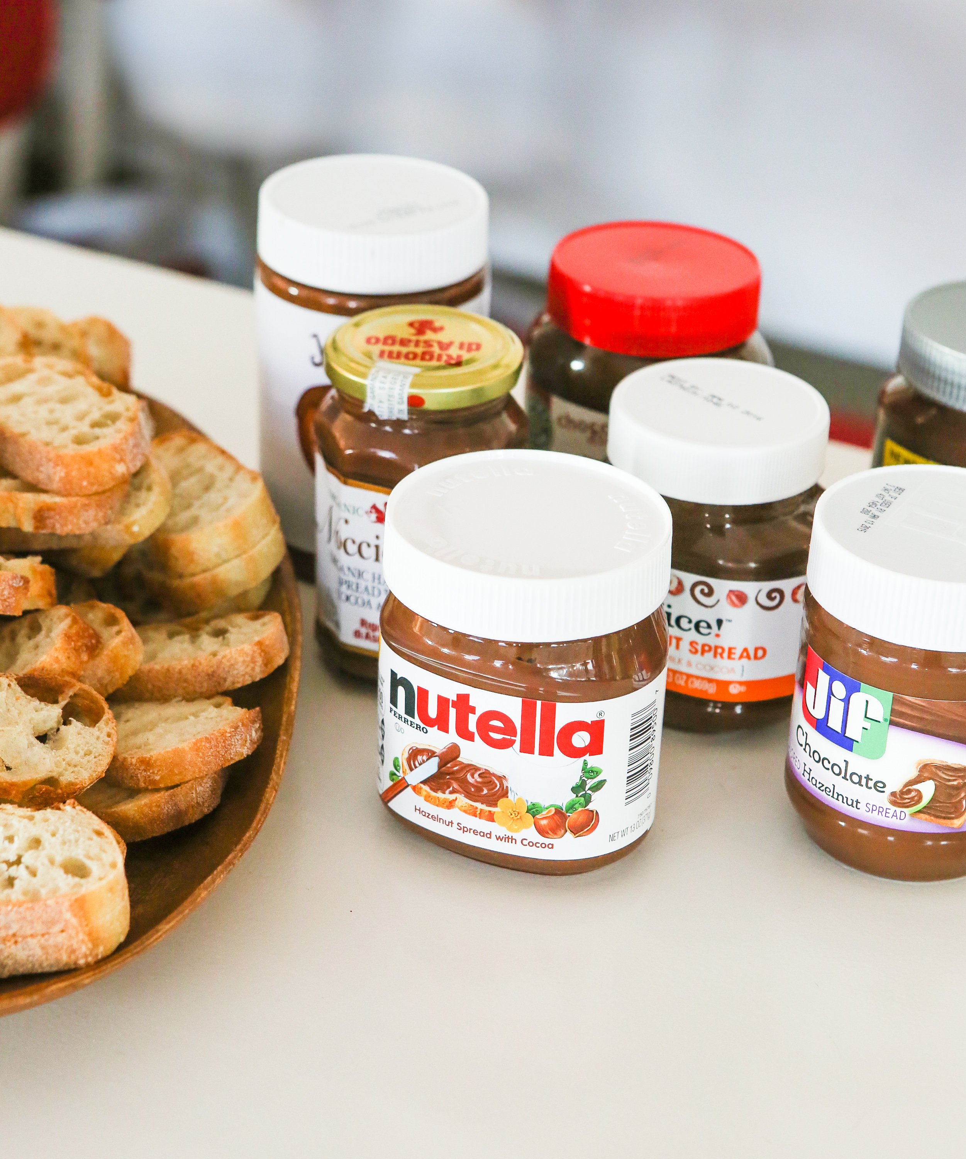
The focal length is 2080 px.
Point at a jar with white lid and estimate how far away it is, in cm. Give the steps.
Location: (345, 276)
Edges: (265, 481), (408, 158)
Apparent size = √((408 - 265)² + (481 - 158)²) = 353 px
True size ≈ 12.2 cm
Distance = focal length · true size / apparent size = 2080 · 12.2 / 353 = 71.9 cm
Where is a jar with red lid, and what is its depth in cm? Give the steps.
Location: (632, 319)
Edges: (526, 400), (737, 242)
Apparent size = √((737 - 526)² + (400 - 242)²) = 264 px
True size ≈ 9.1 cm
Distance = focal length · true size / apparent size = 2080 · 9.1 / 264 = 71.7 cm
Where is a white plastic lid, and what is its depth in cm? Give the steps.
Location: (527, 546)
Edges: (383, 537), (668, 555)
Apparent size = √((668 - 383)² + (555 - 537)²) = 286 px
True size ≈ 8.3 cm
Distance = focal length · true size / apparent size = 2080 · 8.3 / 286 = 60.4 cm
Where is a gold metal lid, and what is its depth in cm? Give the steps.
Location: (430, 354)
Edges: (326, 347), (520, 363)
Apparent size = √((520 - 326)² + (363 - 347)²) = 195 px
True size ≈ 6.3 cm
Distance = focal length · true size / apparent size = 2080 · 6.3 / 195 = 67.2 cm
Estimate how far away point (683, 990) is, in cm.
60.5
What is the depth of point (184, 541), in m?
0.70
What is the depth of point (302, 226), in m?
0.70
